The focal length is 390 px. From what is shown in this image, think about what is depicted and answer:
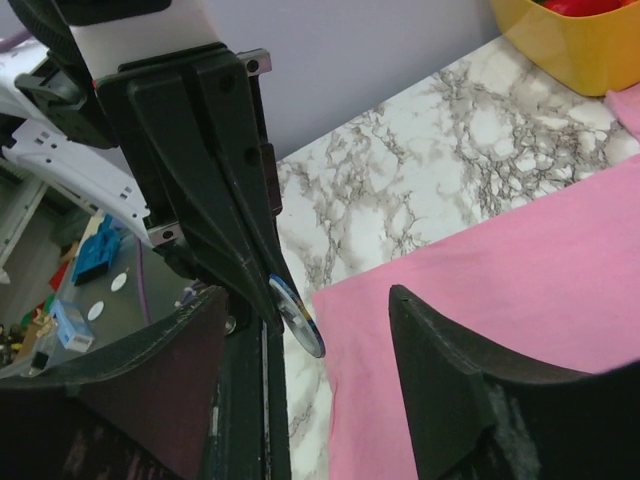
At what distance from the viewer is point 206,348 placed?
0.120m

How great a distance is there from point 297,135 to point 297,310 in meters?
0.654

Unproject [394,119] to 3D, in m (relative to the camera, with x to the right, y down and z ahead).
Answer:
(0.121, -0.207, 0.661)

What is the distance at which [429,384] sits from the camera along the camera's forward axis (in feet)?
0.304

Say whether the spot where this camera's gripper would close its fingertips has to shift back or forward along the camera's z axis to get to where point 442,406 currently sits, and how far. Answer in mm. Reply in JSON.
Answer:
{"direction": "back", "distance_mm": 67}

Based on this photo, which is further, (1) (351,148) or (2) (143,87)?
(1) (351,148)

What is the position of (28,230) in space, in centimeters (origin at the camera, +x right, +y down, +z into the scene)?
(-185.0, -7.4, 243.9)

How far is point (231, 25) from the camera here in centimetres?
62.9

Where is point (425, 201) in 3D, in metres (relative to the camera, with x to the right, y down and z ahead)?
(0.136, -0.054, 0.519)

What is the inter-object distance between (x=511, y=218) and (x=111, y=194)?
47.2 centimetres

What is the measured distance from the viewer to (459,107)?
59.7cm

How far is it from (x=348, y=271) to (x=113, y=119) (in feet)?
1.255

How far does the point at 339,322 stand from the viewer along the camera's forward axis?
473 millimetres

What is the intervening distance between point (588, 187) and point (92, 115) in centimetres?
46.4

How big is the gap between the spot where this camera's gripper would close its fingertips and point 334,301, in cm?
35.2

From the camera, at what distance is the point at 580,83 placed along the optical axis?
0.472 m

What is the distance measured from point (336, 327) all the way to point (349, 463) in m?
0.148

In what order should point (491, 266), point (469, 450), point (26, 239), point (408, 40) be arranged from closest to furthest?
point (469, 450) → point (491, 266) → point (408, 40) → point (26, 239)

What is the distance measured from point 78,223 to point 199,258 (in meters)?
2.799

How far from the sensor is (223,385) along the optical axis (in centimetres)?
51.0

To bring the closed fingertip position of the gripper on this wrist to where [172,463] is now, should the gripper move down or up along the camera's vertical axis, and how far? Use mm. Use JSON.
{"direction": "down", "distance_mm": 33}

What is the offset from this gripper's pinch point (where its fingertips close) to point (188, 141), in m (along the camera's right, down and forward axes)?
(-0.052, -0.063, 0.020)

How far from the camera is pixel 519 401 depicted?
0.164 feet

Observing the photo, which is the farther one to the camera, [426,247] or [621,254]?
[426,247]

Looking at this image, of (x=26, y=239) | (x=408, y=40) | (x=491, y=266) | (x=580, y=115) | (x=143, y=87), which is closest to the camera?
(x=143, y=87)

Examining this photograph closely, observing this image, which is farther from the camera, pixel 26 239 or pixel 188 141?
pixel 26 239

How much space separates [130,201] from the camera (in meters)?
0.484
